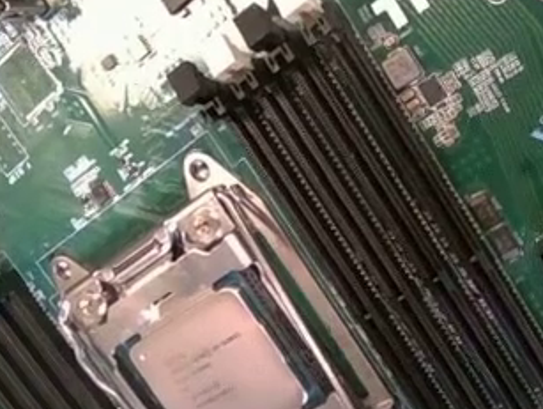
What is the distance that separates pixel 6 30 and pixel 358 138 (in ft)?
0.325

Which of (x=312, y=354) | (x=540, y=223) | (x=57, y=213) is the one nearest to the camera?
(x=540, y=223)

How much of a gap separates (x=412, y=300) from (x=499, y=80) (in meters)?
0.054

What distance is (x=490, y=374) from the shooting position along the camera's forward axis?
16.1 cm

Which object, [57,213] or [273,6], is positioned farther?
[57,213]

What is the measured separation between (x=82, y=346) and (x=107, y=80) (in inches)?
3.01

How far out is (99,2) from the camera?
0.600 ft

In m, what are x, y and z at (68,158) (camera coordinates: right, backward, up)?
(-0.054, -0.198, 0.012)

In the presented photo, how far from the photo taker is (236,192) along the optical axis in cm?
17.8

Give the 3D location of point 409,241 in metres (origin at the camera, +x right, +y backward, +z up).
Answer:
(0.032, -0.162, -0.009)

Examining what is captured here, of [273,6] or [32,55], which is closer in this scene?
[273,6]

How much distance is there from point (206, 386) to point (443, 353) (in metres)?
0.066

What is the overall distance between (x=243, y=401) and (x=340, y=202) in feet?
0.204

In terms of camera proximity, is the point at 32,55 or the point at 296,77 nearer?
the point at 296,77

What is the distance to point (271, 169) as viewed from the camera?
0.562 ft

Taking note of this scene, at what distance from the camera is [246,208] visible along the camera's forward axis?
0.179 m

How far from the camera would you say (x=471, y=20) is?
0.150m

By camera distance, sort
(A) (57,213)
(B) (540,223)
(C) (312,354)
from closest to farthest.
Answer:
1. (B) (540,223)
2. (C) (312,354)
3. (A) (57,213)

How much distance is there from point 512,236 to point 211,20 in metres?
0.086

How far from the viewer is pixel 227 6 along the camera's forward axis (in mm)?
170

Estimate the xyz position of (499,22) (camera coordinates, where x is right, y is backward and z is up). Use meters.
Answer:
(0.048, -0.148, 0.038)

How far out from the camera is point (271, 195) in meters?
0.178

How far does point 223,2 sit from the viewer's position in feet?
0.560
